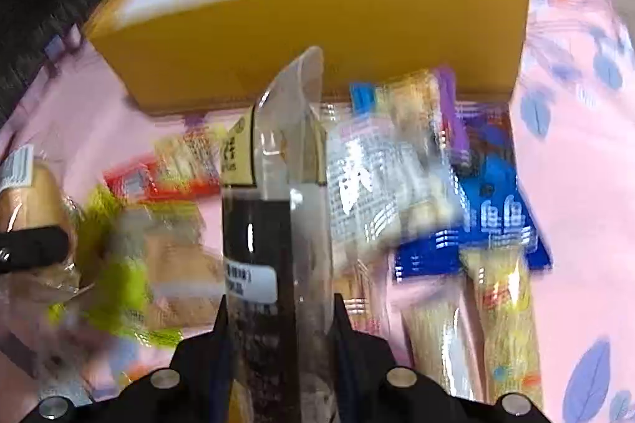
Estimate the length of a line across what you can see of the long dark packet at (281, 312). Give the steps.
Physical size ~ 2.7 cm
Opposite edges: (229, 315), (331, 311)
Apparent size = sqrt((331 - 229)**2 + (315 - 311)**2) = 102 px
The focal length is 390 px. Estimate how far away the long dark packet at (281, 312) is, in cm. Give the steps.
Distance from the camera = focal length * physical size / apparent size = 390 * 2.7 / 102 = 10.3 cm
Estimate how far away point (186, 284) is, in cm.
23.1
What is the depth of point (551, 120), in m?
0.238
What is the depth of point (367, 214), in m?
0.192
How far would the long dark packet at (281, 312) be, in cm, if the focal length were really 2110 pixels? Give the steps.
Distance from the camera = focal length * physical size / apparent size = 2110 * 2.7 / 102 = 55.9 cm
